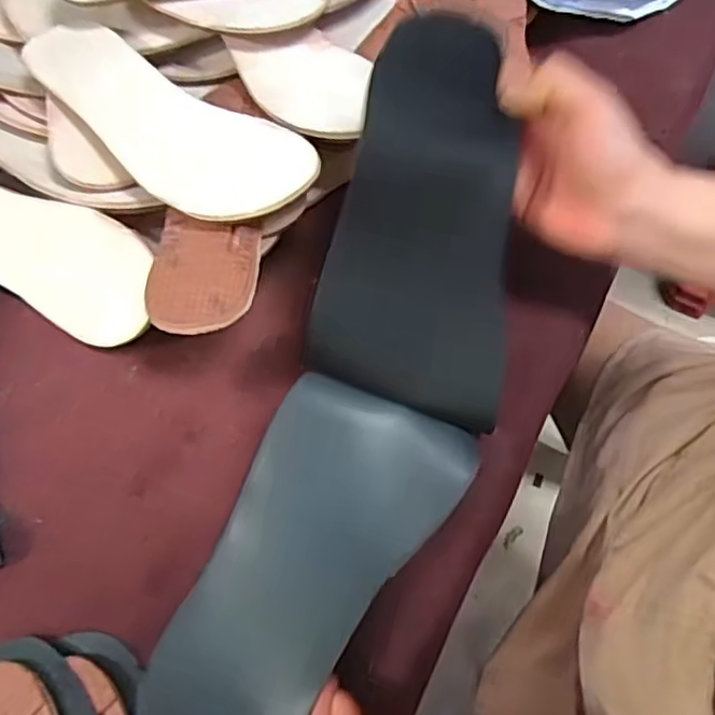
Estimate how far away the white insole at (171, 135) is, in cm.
41.1
